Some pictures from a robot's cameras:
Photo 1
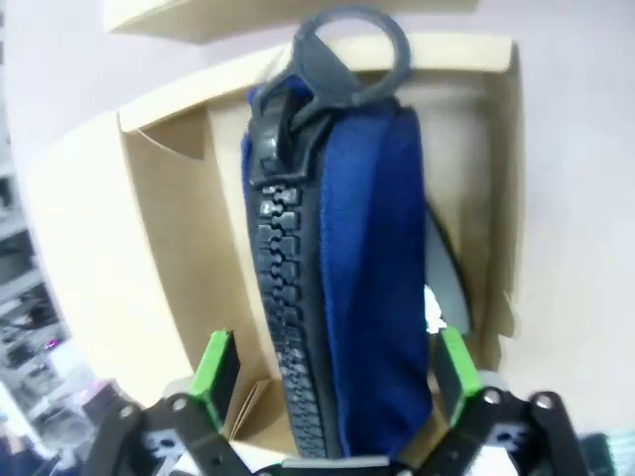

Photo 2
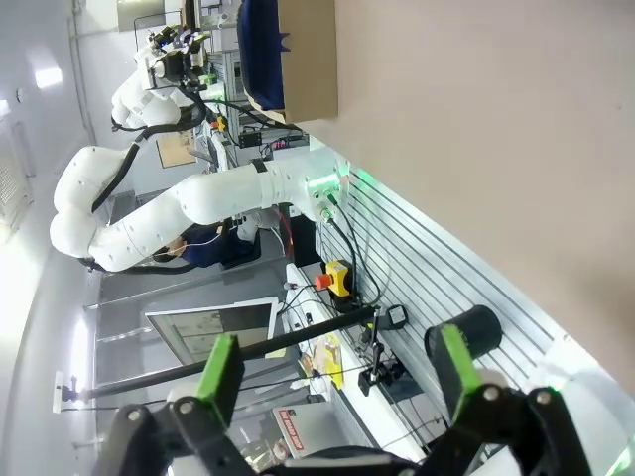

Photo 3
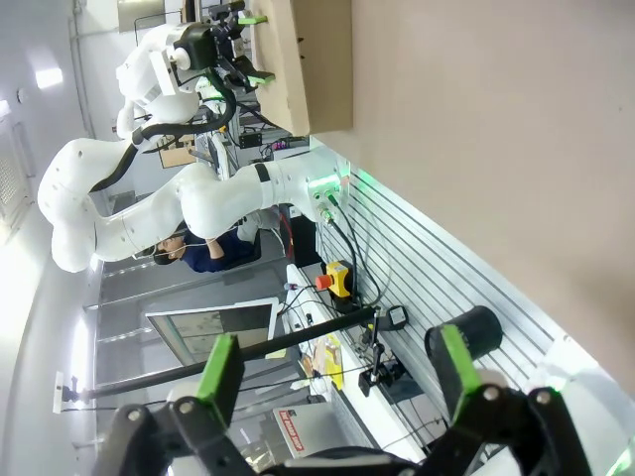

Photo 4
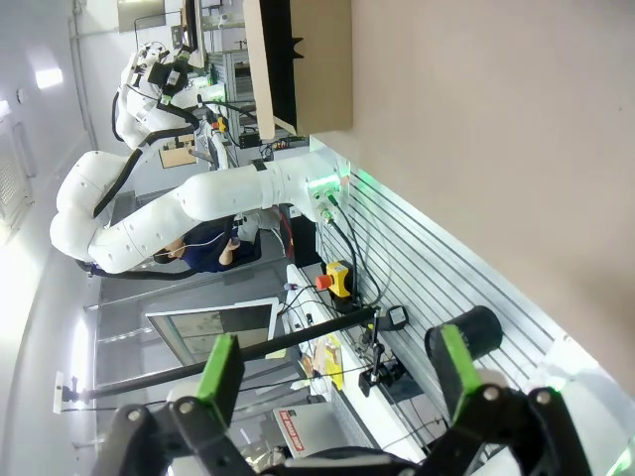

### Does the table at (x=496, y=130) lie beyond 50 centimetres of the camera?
No.

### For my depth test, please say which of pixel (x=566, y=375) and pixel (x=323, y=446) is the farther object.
Pixel (x=323, y=446).

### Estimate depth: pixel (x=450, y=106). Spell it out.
Thirty-one centimetres.

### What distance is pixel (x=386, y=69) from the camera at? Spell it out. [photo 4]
Thirty-eight centimetres.

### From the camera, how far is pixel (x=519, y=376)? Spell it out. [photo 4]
Forty-six centimetres.

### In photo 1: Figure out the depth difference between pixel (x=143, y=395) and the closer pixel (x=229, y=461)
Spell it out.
Twenty centimetres.

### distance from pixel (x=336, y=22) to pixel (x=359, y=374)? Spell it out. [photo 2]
Seventy-three centimetres.

